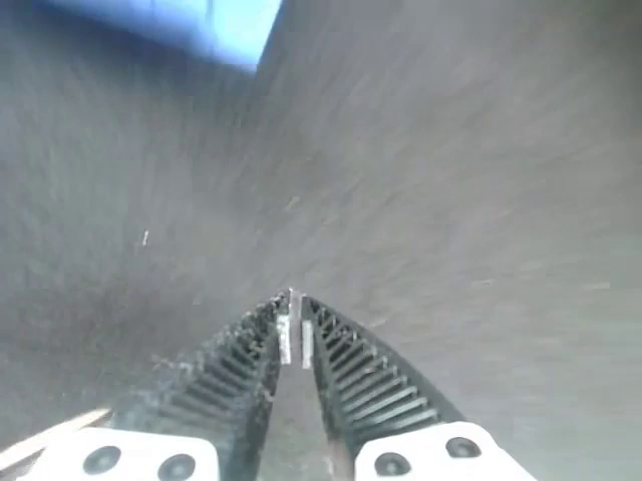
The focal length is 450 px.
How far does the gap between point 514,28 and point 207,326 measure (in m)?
0.136

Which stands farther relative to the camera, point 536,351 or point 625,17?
point 536,351

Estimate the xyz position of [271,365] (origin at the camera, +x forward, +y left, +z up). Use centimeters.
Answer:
(10.7, 1.0, -3.1)

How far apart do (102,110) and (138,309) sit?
6.7cm

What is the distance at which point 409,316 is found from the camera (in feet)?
0.533

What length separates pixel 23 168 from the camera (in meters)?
0.143

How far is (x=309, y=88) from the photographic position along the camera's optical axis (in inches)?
5.34

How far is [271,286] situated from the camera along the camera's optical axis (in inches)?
6.21

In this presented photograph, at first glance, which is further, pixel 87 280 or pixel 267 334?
pixel 87 280

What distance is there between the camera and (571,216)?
151 millimetres

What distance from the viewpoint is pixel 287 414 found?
0.173 m

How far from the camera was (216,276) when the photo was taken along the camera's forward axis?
0.513 feet

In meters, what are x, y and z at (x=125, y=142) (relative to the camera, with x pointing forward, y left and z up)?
(0.141, 0.058, 0.028)

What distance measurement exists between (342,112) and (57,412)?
0.154 metres

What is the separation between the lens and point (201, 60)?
0.133 m

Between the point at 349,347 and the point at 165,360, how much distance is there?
90 millimetres

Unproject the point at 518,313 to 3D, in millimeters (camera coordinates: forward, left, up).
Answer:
(163, -72, -28)

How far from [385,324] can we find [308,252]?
0.128 feet

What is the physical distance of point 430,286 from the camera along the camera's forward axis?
0.159 meters

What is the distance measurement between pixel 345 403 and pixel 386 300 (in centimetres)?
7.4

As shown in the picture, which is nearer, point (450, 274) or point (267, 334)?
point (267, 334)
